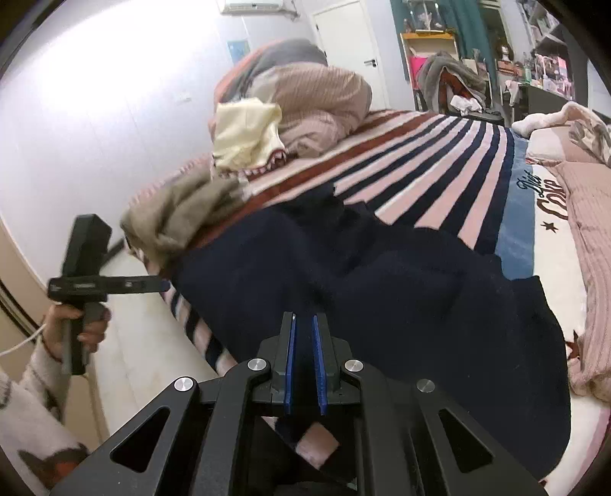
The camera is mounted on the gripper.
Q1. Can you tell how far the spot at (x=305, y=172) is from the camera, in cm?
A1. 56.5 centimeters

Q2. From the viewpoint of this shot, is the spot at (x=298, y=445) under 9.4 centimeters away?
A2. no

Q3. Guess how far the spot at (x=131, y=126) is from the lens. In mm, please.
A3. 1473 millimeters

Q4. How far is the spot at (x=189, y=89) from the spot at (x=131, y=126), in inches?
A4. 27.6 inches

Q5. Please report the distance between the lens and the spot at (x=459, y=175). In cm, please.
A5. 41.6 centimeters

